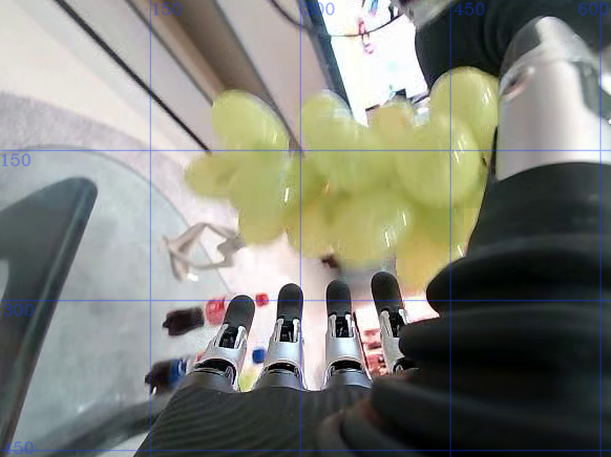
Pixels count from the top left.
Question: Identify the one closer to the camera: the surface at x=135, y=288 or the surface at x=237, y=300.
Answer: the surface at x=237, y=300

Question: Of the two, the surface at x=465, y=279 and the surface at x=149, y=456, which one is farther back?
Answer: the surface at x=149, y=456

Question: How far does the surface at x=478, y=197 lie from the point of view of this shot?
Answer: 3.8 in

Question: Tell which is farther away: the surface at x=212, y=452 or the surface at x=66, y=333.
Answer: the surface at x=66, y=333

